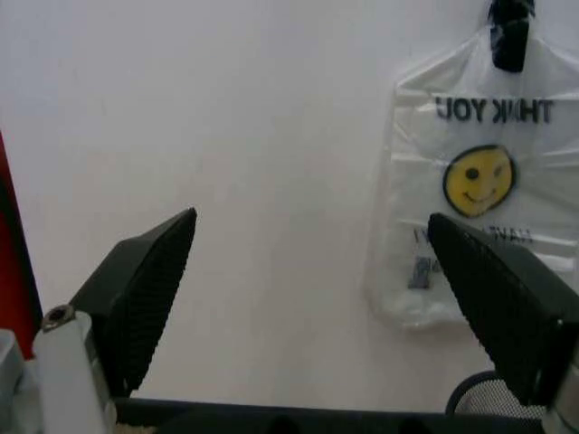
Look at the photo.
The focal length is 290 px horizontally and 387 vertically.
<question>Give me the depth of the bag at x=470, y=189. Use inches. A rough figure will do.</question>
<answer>18 inches</answer>
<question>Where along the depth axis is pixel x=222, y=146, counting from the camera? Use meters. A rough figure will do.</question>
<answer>0.48 meters</answer>
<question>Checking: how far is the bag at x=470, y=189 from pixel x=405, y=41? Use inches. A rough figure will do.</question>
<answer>8 inches</answer>
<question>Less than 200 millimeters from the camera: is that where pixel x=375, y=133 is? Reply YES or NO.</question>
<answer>NO</answer>
